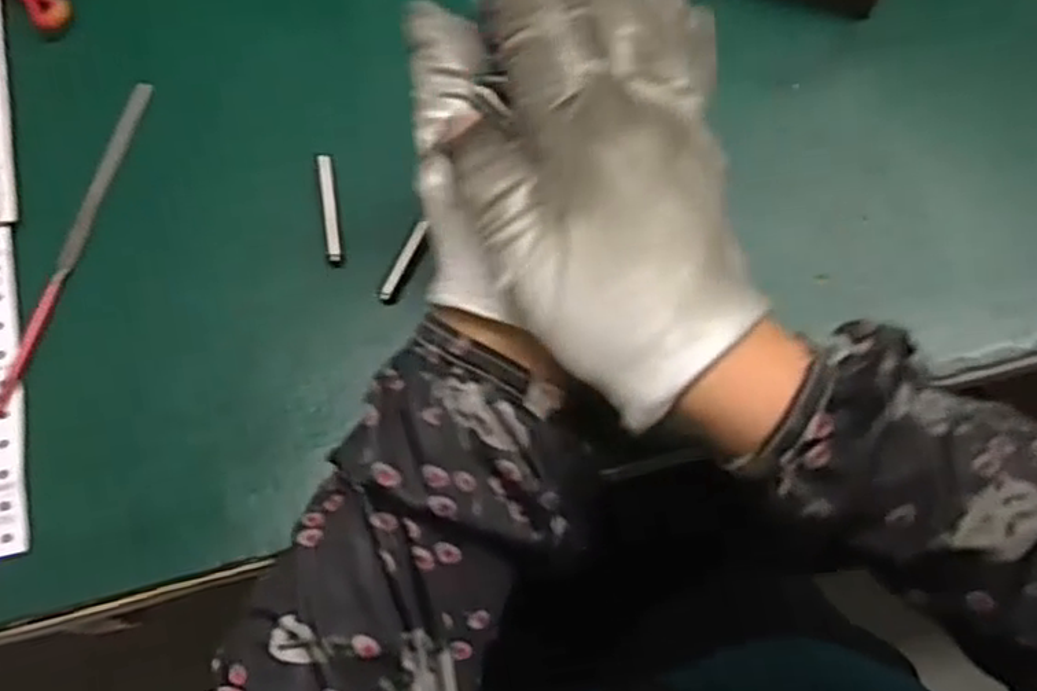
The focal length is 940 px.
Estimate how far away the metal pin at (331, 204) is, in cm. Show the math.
Edge pixels: (324, 154), (336, 266)
Physical size ≈ 4.7 cm
Size in pixels = √((336 - 324)² + (266 - 154)²) = 113 px
Distance = focal length · physical size / size in pixels = 940 · 4.7 / 113 = 39.1 cm
